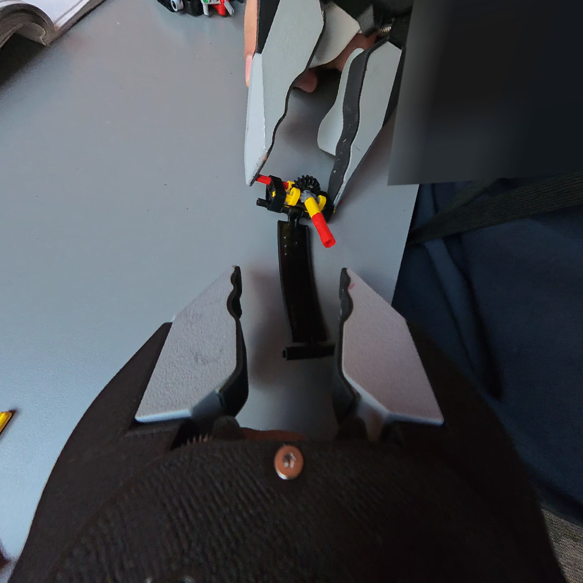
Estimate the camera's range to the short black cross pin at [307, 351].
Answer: 147 millimeters.
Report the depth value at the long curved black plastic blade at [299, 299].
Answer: 160 millimeters.
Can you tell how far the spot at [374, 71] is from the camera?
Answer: 149 millimeters.
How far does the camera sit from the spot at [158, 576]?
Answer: 37 millimeters.
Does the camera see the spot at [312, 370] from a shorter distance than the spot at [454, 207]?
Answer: Yes.
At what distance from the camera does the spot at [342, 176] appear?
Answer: 170 millimeters.
